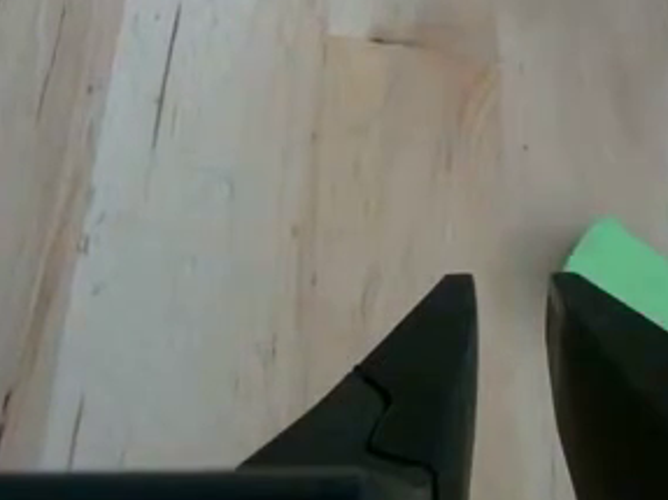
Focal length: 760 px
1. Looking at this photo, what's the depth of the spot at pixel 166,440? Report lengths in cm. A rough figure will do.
15
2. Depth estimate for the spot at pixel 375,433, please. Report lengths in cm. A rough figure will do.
6
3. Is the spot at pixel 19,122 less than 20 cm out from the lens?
yes
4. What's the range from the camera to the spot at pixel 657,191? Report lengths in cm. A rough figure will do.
18
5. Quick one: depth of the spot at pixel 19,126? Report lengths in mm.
164
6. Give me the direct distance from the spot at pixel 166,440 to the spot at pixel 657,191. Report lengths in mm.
124
